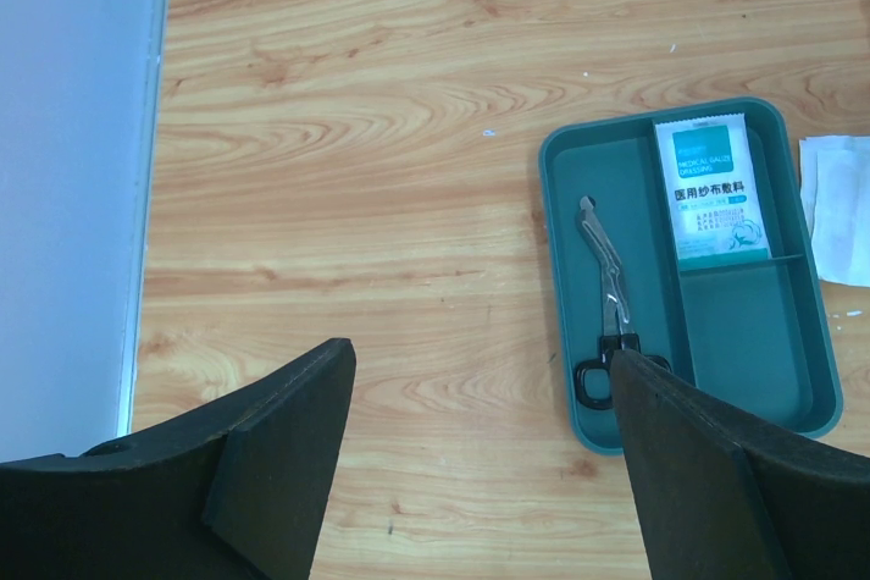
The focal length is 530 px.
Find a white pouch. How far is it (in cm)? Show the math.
Pixel: (704, 145)
Edge pixels: (700, 118), (725, 264)
Size in pixels = √((725 − 700)² + (264 − 118)²) = 148 px
True size ≈ 9.8 cm
Distance from the camera = focal length × true size ÷ size in pixels = 530 × 9.8 ÷ 148 = 35.1 cm
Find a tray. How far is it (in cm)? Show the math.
Pixel: (730, 320)
Edge pixels: (556, 296), (813, 262)
Size in pixels = √((813 − 556)² + (296 − 262)²) = 259 px
True size ≈ 15.9 cm
Distance from the camera = focal length × true size ÷ size in pixels = 530 × 15.9 ÷ 259 = 32.5 cm
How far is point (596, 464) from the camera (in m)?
0.343
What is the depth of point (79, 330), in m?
0.422
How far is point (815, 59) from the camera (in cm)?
36.0
